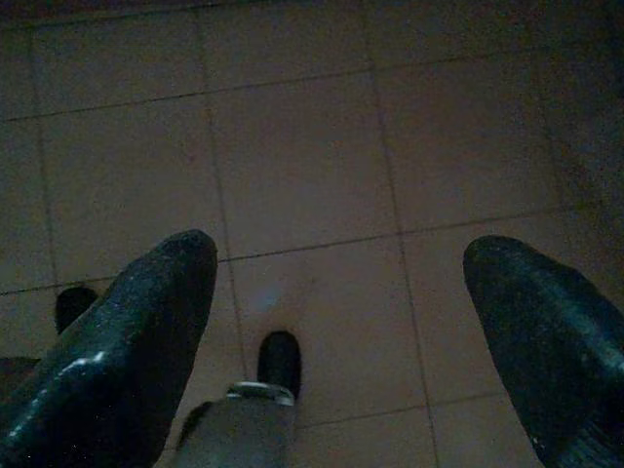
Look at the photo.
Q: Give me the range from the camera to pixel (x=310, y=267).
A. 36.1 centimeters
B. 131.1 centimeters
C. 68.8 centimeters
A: C.
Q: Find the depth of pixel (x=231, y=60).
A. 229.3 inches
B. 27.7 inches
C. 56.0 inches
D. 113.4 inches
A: B.
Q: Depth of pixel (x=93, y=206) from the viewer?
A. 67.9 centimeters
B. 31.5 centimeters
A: A.
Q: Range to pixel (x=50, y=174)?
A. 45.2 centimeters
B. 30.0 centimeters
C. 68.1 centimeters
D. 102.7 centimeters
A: C.
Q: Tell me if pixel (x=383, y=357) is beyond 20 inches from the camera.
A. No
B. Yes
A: B.
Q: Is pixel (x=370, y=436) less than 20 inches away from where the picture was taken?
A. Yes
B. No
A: B.
